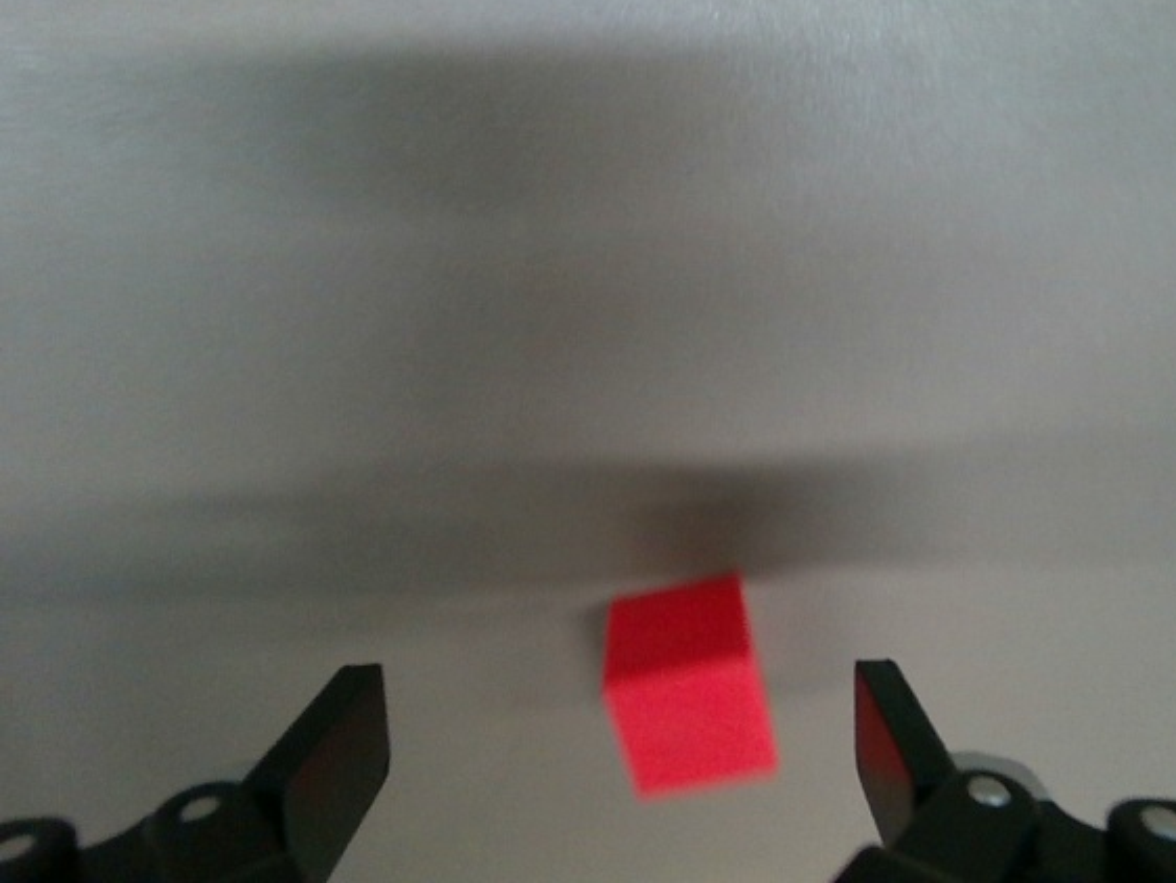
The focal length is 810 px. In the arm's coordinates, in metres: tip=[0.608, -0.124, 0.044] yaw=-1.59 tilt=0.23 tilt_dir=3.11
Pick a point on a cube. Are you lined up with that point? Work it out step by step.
Cube: pixel (691, 685)
Spot straight below the gripper: (630, 558)
Gap right in the picture ≈ 0.015 m
Gap up in the picture ≈ -0.016 m
Picture right, in the arm's axes = (cos(yaw), sin(yaw)) = (cos(-1.59), sin(-1.59)) = (-0.019, -1.000)
Picture up, in the arm's axes = (-sin(yaw), cos(yaw)) = (1.000, -0.019)
Move = gap right × picture right + gap up × picture up = 0.015 × (-0.019, -1.000) + (-0.016) × (1.000, -0.019) = (-0.016, -0.015) m
New position = tip + move = (0.608, -0.124) + (-0.016, -0.015) = (0.592, -0.139) m
Distance to move = √((-0.016)² + (-0.015)²) = 0.022 m
Lined up (within 0.02 m)? 0.022 ≥ 0.02, so no
